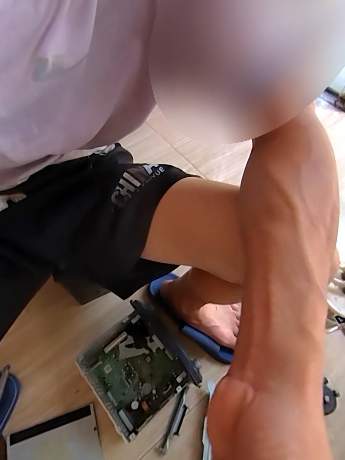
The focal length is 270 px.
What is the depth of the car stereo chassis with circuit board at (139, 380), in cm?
59.2
